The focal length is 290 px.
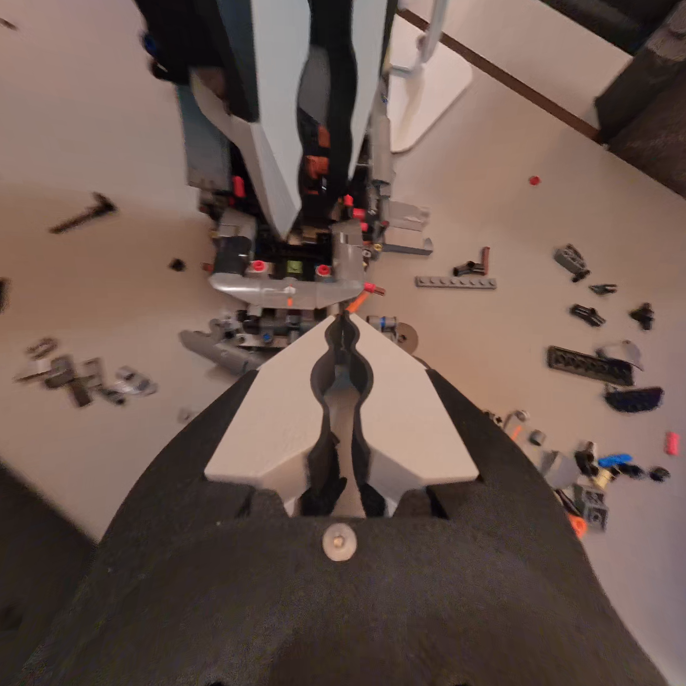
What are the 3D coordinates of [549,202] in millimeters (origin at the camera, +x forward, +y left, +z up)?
(259, -186, 127)

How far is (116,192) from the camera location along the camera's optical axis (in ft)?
0.67

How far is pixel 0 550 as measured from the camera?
0.423ft

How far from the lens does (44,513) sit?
14.4cm

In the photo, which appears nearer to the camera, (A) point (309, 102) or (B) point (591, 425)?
(A) point (309, 102)

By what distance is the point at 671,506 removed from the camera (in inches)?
7.54

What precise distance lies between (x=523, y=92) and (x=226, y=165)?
0.33 metres

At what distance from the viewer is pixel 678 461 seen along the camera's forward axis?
0.20 meters

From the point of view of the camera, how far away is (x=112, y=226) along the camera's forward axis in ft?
0.65

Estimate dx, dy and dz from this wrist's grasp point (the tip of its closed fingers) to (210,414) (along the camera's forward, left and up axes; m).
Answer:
(-0.074, 0.037, -0.034)

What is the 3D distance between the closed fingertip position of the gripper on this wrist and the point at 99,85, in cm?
28.3

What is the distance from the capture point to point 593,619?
44mm

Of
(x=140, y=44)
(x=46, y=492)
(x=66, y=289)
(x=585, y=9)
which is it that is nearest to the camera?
(x=46, y=492)

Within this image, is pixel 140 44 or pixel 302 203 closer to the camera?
pixel 302 203

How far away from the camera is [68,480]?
0.505 feet

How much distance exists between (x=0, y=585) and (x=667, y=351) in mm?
430

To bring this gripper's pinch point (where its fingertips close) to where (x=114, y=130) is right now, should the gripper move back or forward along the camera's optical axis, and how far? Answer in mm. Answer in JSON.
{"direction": "forward", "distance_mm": 67}

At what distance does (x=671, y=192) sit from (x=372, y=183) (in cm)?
32.5

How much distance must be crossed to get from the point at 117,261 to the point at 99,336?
52 millimetres

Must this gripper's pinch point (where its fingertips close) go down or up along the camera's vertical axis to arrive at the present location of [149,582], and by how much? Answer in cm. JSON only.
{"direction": "down", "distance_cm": 5.2}

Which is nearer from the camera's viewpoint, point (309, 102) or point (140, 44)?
point (309, 102)

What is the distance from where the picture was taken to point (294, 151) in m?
0.12

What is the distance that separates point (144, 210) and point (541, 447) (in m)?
0.32

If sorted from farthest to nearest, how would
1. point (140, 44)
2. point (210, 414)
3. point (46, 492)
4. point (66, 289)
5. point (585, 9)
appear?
point (585, 9), point (140, 44), point (66, 289), point (46, 492), point (210, 414)

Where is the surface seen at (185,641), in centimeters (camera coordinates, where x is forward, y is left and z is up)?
(3.9, 2.1, -4.1)

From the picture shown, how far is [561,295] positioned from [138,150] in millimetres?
347

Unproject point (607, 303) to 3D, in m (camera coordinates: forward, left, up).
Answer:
(0.235, -0.216, 0.032)
